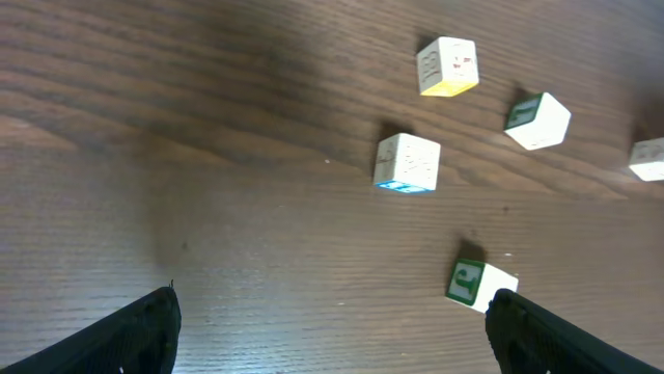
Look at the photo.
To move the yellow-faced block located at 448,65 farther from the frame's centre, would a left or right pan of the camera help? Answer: left
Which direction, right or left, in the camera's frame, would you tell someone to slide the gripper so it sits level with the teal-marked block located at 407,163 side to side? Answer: right
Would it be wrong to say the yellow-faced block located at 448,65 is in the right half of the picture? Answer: no
